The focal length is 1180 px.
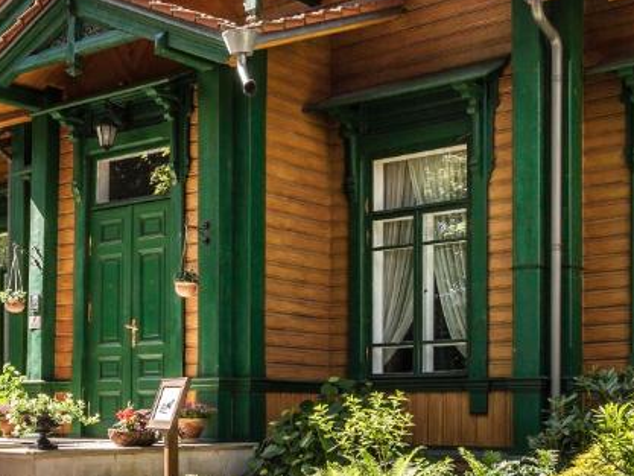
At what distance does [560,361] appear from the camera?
956 centimetres

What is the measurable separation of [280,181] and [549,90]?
2588 mm

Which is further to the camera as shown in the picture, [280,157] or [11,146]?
[11,146]

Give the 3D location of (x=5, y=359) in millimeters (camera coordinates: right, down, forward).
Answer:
(-3975, 1550, 14892)

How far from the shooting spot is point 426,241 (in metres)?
10.9

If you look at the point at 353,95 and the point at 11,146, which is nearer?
the point at 353,95

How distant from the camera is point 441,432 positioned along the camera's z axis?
10.5m

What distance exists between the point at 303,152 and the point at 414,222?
4.03 ft

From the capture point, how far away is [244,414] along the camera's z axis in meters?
10.4

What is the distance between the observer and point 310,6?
11837 mm

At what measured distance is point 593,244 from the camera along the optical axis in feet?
33.0

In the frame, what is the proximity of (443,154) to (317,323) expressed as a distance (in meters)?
1.97

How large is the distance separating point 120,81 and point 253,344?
3284 mm

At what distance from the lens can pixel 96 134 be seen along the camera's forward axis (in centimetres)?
1204

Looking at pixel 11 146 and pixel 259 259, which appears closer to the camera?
pixel 259 259

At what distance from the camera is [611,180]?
1000cm

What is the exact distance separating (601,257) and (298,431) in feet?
9.46

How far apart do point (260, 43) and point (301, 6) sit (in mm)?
2041

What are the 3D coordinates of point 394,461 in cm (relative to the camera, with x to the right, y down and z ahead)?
(58, 170, 925)

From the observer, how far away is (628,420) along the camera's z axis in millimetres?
7074

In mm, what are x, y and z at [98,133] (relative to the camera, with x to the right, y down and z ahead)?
(-2245, -1074, 11902)
